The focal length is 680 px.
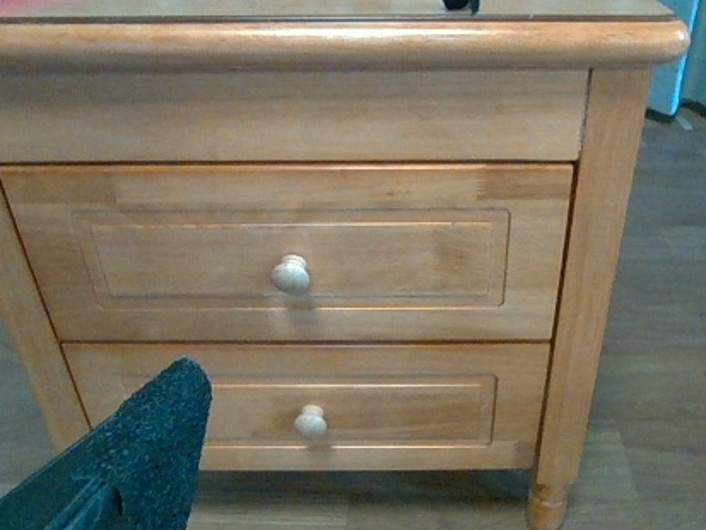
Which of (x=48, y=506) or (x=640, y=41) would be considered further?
(x=640, y=41)

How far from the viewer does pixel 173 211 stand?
1.512 ft

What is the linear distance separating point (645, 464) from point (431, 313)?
38.8cm

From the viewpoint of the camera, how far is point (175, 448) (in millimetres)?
91

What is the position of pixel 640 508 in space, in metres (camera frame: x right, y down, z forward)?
(0.291, 0.247, 0.676)

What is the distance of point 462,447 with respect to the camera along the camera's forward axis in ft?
1.911

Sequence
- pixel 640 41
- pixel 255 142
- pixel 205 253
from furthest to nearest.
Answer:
pixel 205 253
pixel 255 142
pixel 640 41

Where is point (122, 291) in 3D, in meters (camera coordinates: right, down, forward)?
(-0.164, 0.018, 0.505)

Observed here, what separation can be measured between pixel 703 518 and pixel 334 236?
494 mm

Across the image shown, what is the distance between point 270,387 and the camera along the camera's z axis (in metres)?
0.553

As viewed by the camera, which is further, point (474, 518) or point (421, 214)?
point (474, 518)

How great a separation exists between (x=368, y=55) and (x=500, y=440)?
351 mm

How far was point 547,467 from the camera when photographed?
0.593 metres

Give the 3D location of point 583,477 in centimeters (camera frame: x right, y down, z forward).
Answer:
(24.5, 22.6, 71.3)

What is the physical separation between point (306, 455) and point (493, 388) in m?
0.175

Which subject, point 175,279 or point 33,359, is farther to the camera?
point 33,359

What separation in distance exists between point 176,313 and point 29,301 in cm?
10.7

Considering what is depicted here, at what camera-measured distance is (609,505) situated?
2.241 feet

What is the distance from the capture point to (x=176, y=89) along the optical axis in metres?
0.411

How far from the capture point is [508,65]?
381mm

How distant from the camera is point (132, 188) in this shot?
0.454 meters

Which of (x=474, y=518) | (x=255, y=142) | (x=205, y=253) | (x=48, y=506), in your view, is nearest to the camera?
(x=48, y=506)

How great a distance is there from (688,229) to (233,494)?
2.758 feet
